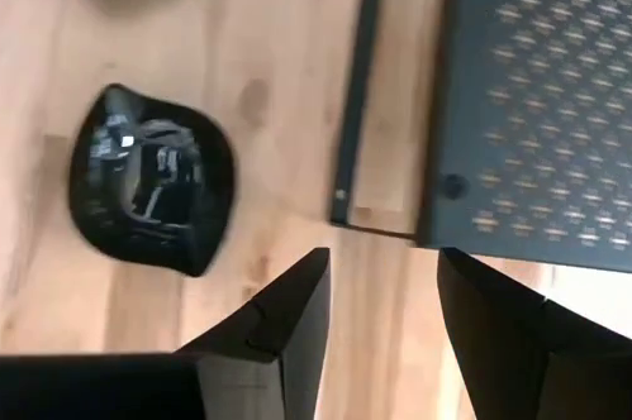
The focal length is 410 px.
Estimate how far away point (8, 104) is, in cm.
22.1
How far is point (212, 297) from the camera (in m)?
0.250
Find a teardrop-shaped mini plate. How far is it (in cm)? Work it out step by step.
Position in the image: (153, 184)
Endpoints: (125, 259), (178, 105)
Apparent span = sqrt((178 - 125)**2 + (259 - 105)**2) = 163 px
Actual span ~ 8.6 cm
Depth = focal length * actual span / apparent span = 410 * 8.6 / 163 = 21.6 cm
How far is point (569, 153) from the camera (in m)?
0.161
